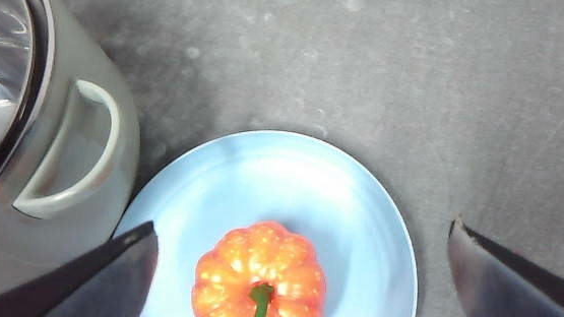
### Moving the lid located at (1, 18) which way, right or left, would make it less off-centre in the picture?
right

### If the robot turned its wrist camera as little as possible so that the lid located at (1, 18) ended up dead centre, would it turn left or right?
left

